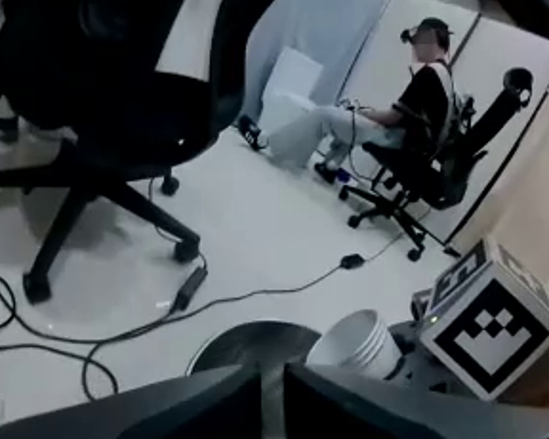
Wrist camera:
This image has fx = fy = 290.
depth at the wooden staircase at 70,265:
not in the image
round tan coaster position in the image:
no round tan coaster in view
